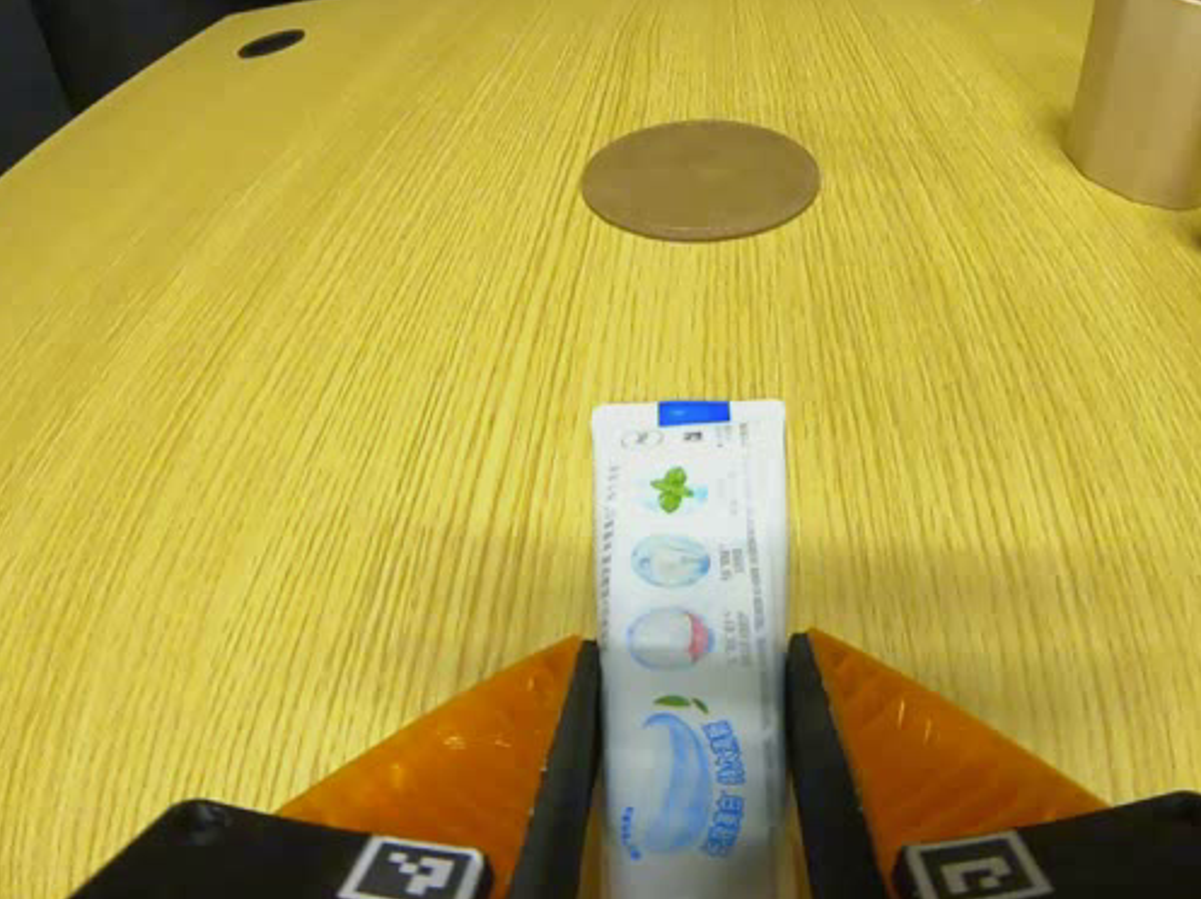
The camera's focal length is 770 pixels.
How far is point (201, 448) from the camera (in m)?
0.19
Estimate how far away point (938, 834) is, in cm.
7.7
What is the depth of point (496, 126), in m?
0.34
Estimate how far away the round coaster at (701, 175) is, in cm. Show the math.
True size ≈ 9.2 cm
Opposite edges: (581, 181), (817, 181)
Size in pixels = 817 - 581 = 236 px
Distance = focal length · true size / size in pixels = 770 · 9.2 / 236 = 30.0 cm
